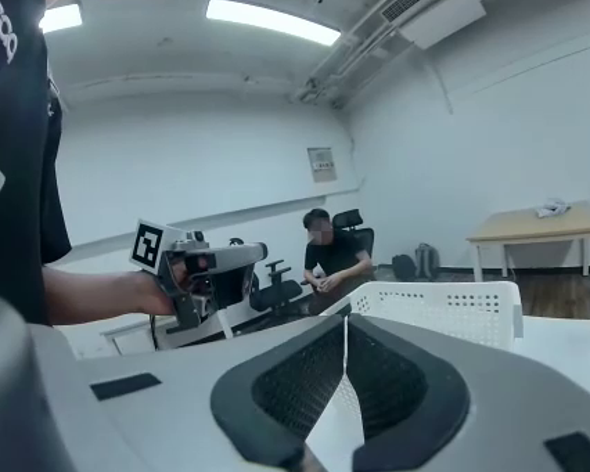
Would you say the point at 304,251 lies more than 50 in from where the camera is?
Yes

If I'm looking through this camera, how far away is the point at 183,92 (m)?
2.314 m

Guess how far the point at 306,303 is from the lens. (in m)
2.735 m

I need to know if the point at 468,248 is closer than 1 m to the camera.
No

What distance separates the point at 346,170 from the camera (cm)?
329.6 cm

